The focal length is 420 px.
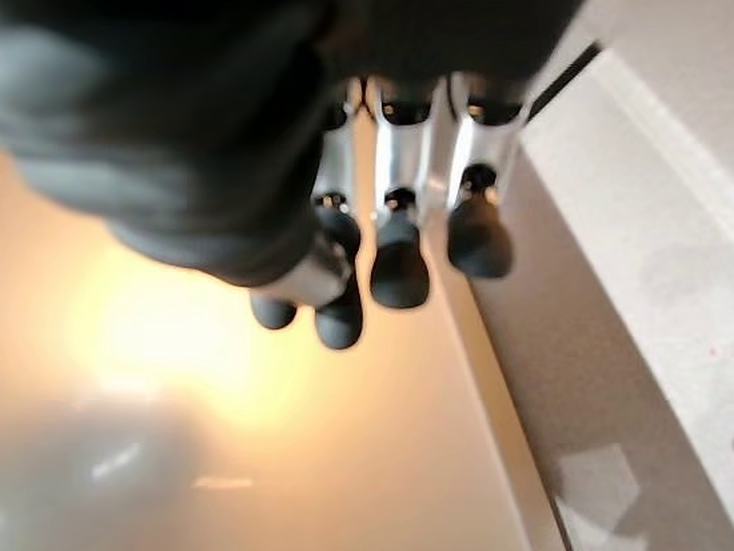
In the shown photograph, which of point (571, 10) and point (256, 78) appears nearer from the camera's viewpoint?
point (256, 78)

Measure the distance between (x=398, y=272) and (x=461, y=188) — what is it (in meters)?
0.034

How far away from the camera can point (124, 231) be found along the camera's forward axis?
0.219ft

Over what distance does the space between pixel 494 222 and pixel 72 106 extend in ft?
0.369

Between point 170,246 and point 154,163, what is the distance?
0.65 inches

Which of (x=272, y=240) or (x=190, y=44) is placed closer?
(x=190, y=44)

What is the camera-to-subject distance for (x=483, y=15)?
7.8cm

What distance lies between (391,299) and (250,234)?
7.4cm

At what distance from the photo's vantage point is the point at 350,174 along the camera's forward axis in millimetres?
153

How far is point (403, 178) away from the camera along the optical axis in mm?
158

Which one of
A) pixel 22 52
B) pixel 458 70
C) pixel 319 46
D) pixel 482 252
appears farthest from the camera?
pixel 482 252

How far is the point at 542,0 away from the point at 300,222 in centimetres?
5.5

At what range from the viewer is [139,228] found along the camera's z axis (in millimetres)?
66

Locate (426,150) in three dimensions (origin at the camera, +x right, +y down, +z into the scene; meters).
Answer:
(0.021, -0.044, 0.156)

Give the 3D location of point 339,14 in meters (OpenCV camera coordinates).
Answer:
(-0.004, -0.040, 0.069)

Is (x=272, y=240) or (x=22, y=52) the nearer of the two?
(x=22, y=52)

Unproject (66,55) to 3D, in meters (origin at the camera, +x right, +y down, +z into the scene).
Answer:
(-0.032, -0.024, 0.046)

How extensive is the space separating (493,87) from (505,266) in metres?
0.049

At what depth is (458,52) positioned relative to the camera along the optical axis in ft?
0.280

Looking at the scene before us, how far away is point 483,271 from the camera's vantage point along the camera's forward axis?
13.0 cm

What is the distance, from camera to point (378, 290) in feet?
0.456

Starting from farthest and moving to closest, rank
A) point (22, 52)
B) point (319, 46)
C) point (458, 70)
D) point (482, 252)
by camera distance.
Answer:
1. point (482, 252)
2. point (458, 70)
3. point (319, 46)
4. point (22, 52)

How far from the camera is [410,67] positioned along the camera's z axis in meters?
0.086
